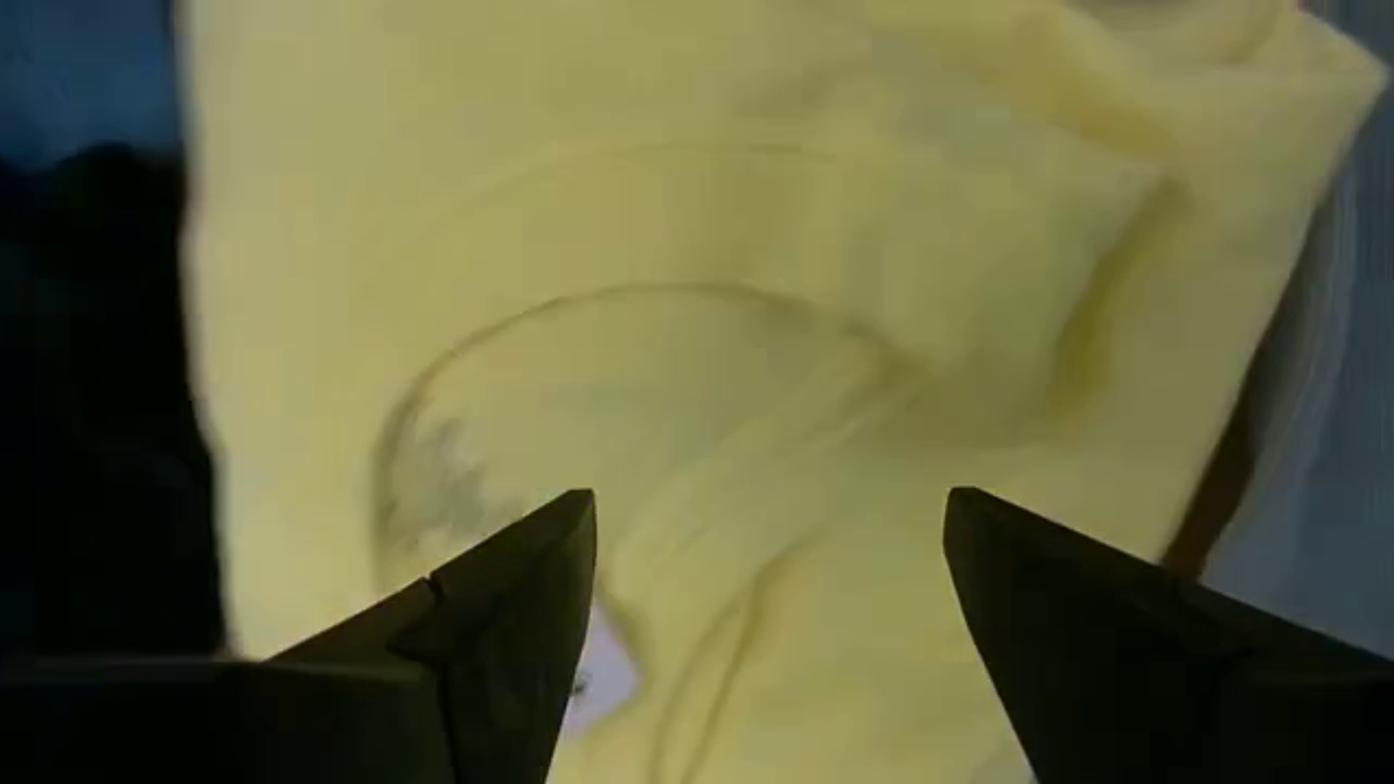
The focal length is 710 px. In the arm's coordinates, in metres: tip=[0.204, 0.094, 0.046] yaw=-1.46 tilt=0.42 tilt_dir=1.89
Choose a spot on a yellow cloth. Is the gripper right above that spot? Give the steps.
Yellow cloth: at (719, 327)
Spot straight below the gripper: (816, 439)
Gap right in the picture ≈ -0.019 m
Gap up in the picture ≈ 0.019 m
Picture right, in the arm's axes = (cos(yaw), sin(yaw)) = (cos(-1.46), sin(-1.46)) = (0.111, -0.994)
Picture up, in the arm's axes = (-sin(yaw), cos(yaw)) = (0.994, 0.111)
Move = gap right · picture right + gap up · picture up = -0.019 · (0.111, -0.994) + 0.019 · (0.994, 0.111) = (0.017, 0.021) m
New position = tip + move = (0.204, 0.094) + (0.017, 0.021) = (0.221, 0.115) m
Length of the move = √(0.017² + 0.021²) = 0.027 m
Lined up (within 0.02 m)? 0.027 ≥ 0.02, so no
